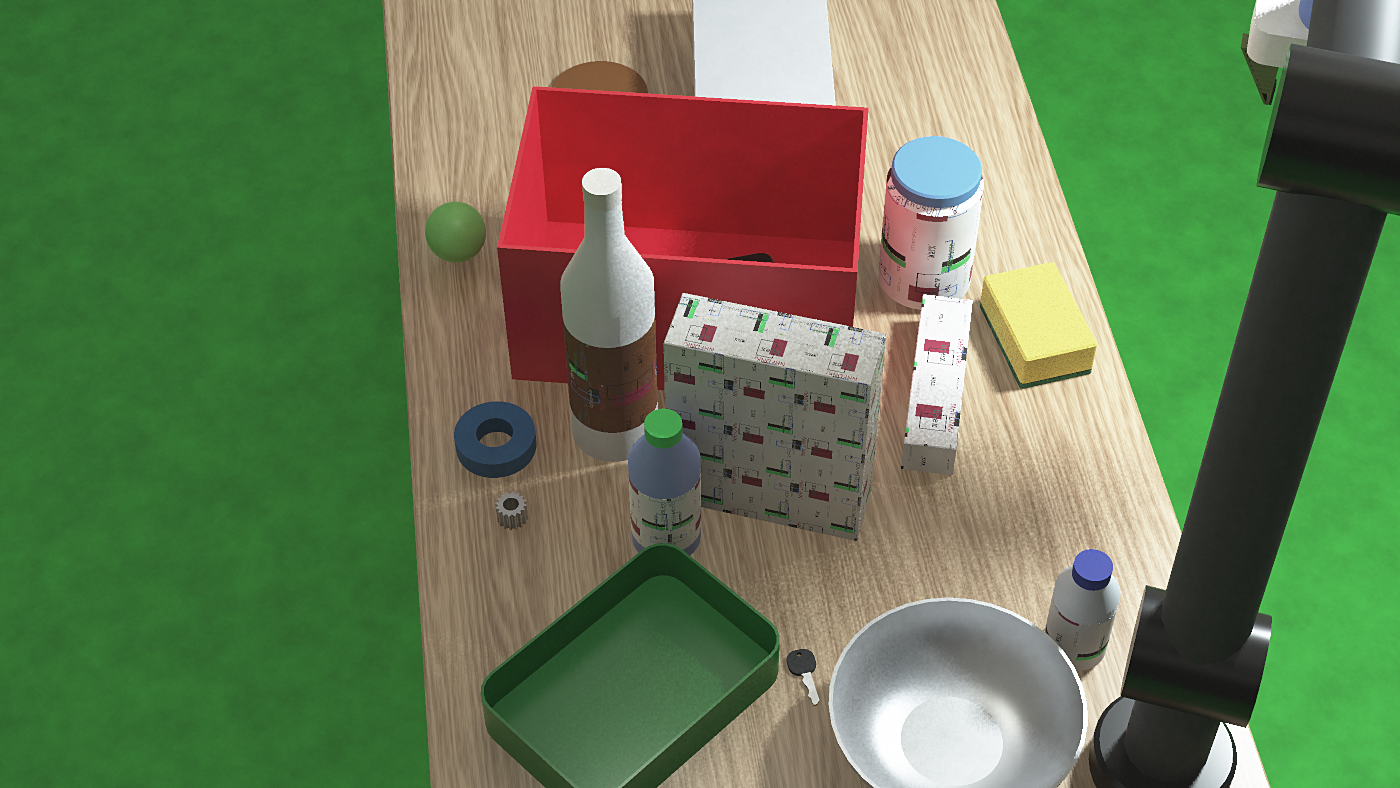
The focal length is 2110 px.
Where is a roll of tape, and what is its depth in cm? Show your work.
Location: (498, 456)
Endpoints: (455, 444), (535, 434)
Apparent span = √((535 − 455)² + (444 − 434)²) = 81 px
True span ≈ 7.0 cm
Depth = focal length × true span ÷ apparent span = 2110 × 7.0 ÷ 81 = 182.3 cm
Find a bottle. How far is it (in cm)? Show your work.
Location: (1084, 608)
Endpoints: (1051, 601), (1114, 617)
Apparent span = √((1114 − 1051)² + (617 − 601)²) = 65 px
True span ≈ 5.0 cm
Depth = focal length × true span ÷ apparent span = 2110 × 5.0 ÷ 65 = 162.3 cm
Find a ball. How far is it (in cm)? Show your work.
Location: (455, 232)
Endpoints: (434, 210), (477, 253)
Apparent span = √((477 − 434)² + (253 − 210)²) = 61 px
True span ≈ 5.6 cm
Depth = focal length × true span ÷ apparent span = 2110 × 5.6 ÷ 61 = 193.7 cm
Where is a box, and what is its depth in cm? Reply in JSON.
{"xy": [937, 385], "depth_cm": 183.4}
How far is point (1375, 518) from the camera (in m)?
2.762
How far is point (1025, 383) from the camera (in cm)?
187.5
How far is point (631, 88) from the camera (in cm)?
212.9
